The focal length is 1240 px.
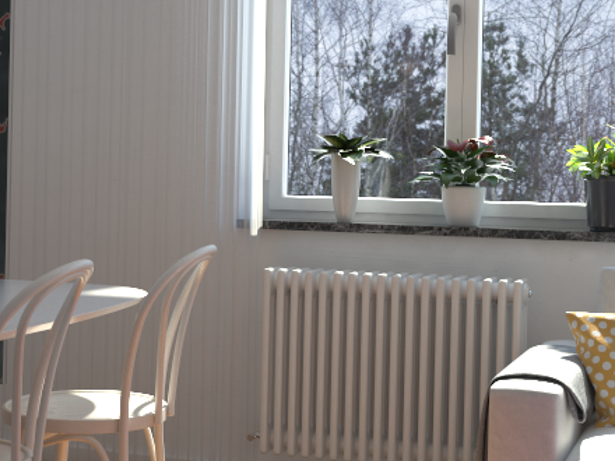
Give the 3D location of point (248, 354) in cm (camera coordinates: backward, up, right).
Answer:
(-434, -43, -21)

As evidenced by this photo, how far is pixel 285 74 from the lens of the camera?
15.1ft

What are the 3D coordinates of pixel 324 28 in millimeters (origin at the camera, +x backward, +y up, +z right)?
(-4564, 748, 64)

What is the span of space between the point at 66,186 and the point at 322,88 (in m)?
1.01

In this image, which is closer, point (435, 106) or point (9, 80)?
point (435, 106)

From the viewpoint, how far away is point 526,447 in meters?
2.98

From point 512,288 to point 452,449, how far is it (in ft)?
1.79

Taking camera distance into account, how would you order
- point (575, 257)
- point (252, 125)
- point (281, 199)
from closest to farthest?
point (575, 257)
point (252, 125)
point (281, 199)

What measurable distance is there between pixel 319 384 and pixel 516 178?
101 cm

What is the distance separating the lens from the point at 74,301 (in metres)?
2.55

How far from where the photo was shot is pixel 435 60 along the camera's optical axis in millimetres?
4435

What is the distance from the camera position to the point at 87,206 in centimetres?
453

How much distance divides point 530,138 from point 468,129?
0.22 meters

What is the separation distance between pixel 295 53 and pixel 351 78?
240 millimetres

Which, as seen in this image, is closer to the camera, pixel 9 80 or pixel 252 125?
pixel 252 125

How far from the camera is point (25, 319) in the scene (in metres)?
2.30

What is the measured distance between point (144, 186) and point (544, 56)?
58.6 inches

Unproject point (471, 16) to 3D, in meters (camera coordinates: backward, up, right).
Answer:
(-4.35, 0.76, 0.58)

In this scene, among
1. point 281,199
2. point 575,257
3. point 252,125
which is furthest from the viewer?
point 281,199

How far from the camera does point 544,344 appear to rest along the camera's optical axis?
3.79 m

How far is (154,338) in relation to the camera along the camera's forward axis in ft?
14.6

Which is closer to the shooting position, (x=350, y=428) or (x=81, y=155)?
(x=350, y=428)

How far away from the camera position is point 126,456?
2.90 metres
